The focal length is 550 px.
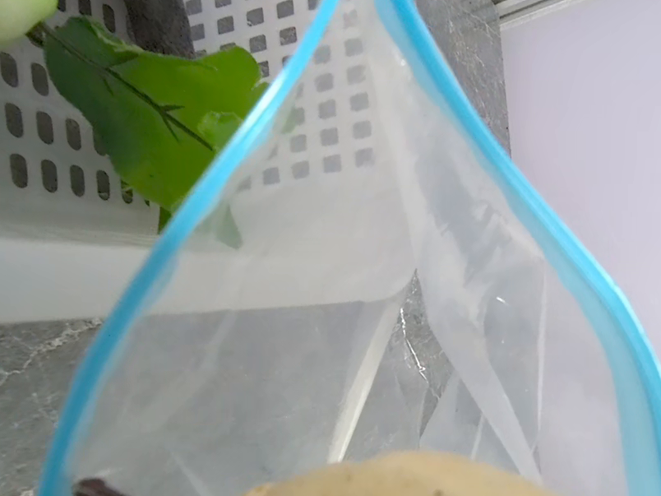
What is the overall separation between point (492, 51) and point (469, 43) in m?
0.072

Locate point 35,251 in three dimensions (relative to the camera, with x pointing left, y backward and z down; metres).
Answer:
(0.051, -0.112, 0.002)

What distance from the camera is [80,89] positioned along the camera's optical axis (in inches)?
7.77

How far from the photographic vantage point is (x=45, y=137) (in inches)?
8.91

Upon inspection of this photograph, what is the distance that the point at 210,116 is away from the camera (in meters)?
0.182

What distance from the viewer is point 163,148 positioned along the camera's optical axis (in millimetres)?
193

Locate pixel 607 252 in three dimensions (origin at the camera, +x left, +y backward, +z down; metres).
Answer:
(-0.332, -0.619, 0.003)

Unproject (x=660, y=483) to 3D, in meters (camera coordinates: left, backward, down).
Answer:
(-0.061, -0.089, 0.040)

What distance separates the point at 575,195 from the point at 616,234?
6.6 centimetres

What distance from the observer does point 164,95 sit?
0.187 metres

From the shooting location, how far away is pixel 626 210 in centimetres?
61.2

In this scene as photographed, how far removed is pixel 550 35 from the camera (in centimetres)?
68.8

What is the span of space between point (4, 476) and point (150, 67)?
13.0 centimetres

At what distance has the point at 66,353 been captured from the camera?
0.717 feet

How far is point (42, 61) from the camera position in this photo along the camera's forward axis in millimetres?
230
